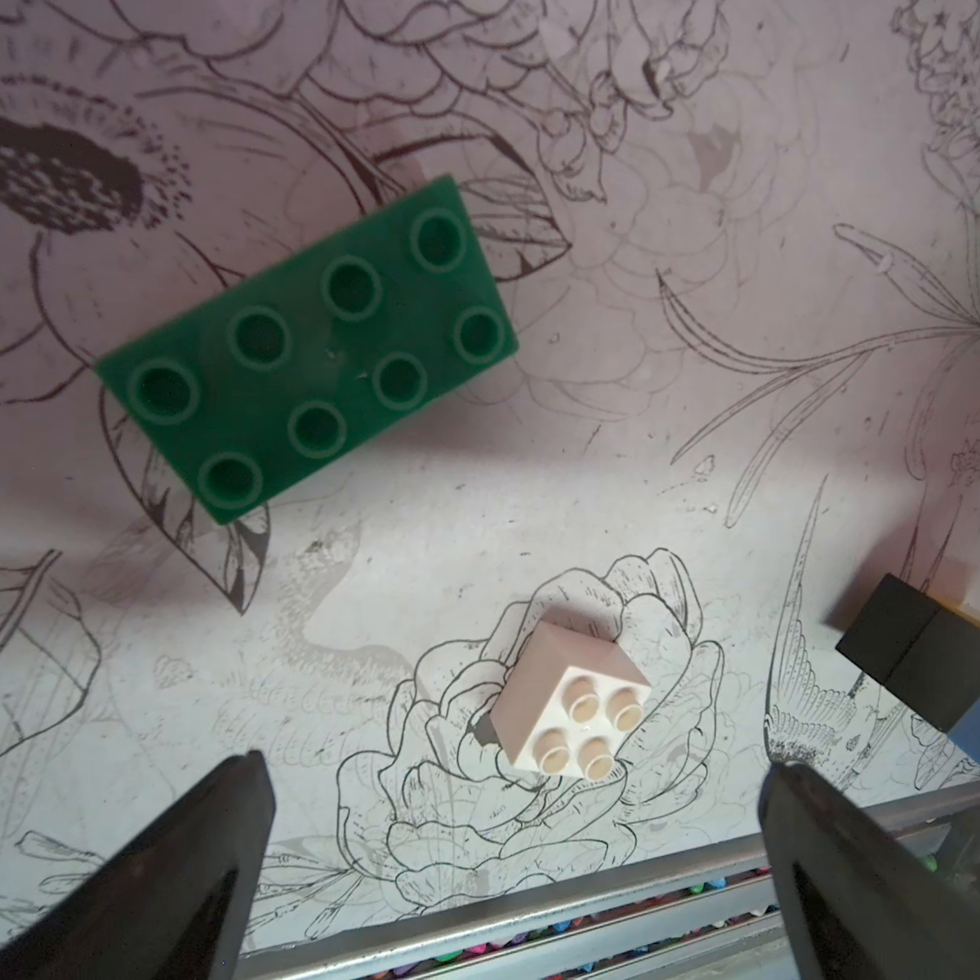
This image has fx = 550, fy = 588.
Relative to my fingers, the white square brick near (576,688) is on my right.
The axial distance from the jaws to the white square brick near (576,688) is 4.2 cm.
